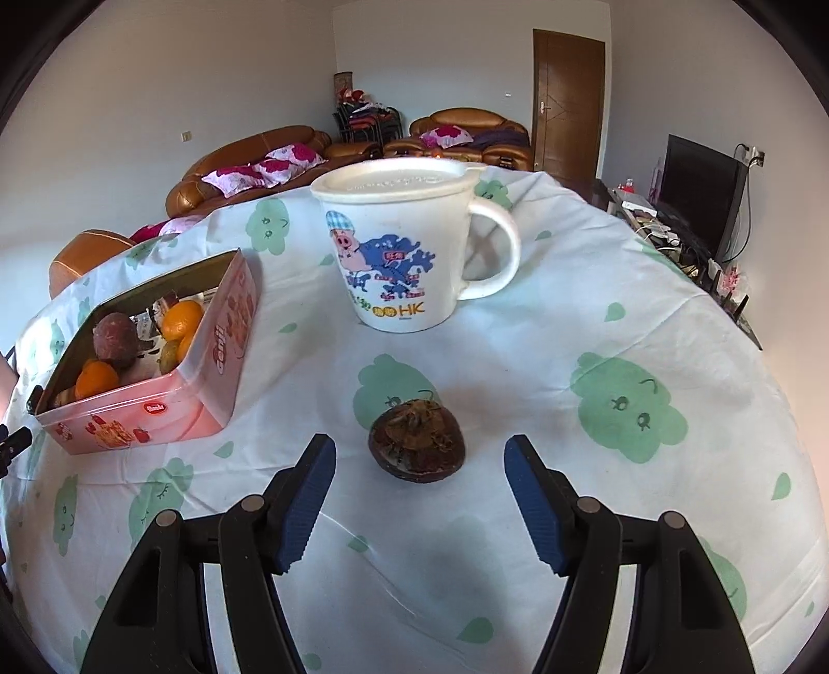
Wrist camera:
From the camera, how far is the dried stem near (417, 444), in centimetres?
12.6 cm from the camera.
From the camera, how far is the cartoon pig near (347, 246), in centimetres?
16.5 cm from the camera.
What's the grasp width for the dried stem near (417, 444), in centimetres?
roughly 3.8 cm
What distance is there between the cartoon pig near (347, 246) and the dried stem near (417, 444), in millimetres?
About 111 mm.
